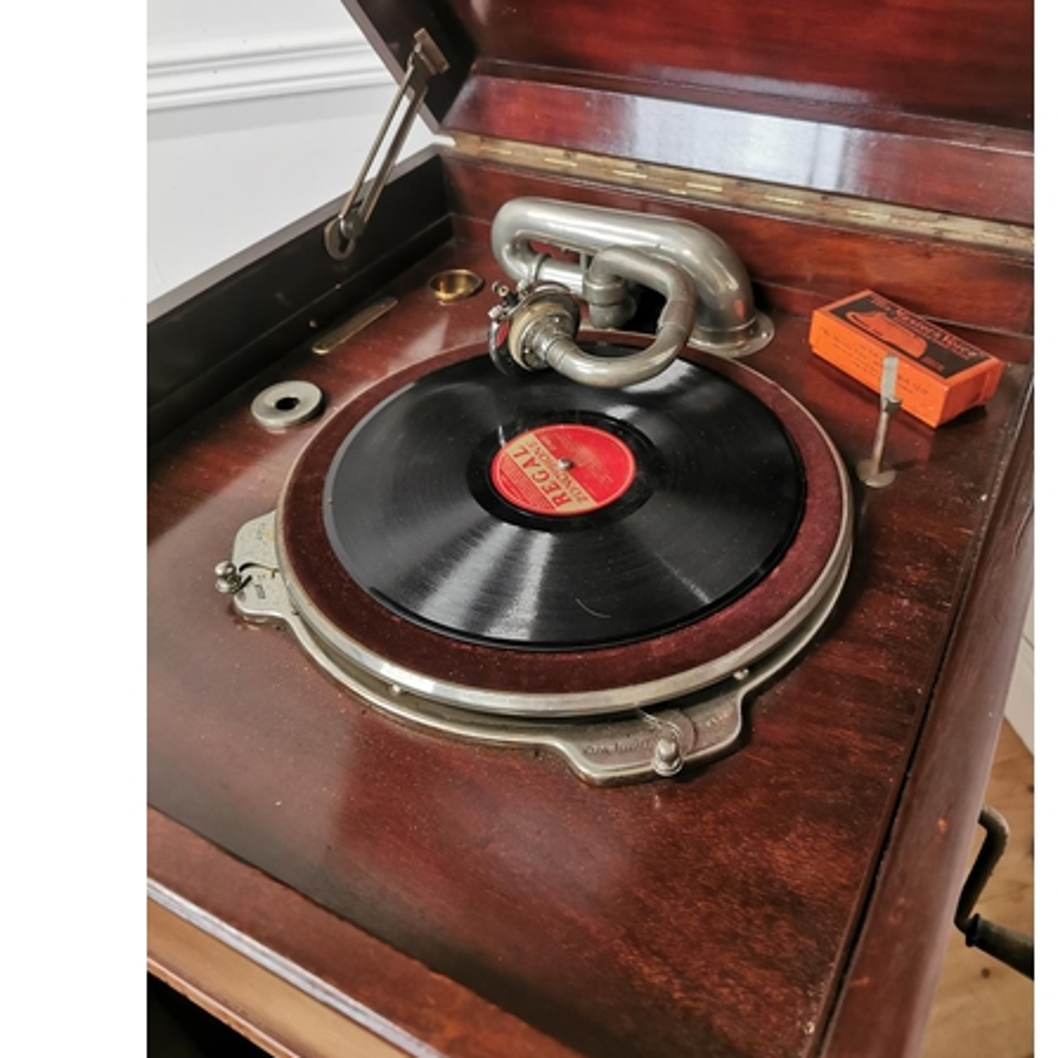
**Work out how far the turntable platter located at (514, 571) is from the camera's viewpoint. In centimeters, please. A rough figure will do.**
78

**Camera-wise, the curved chrome tube located at (642, 235) or the vinyl record, which is closer?**
vinyl record

**Checking: how far is the turntable platter located at (514, 571) from the curved chrome tube located at (642, 235) (centimeters)? A rough figure will do.**
28

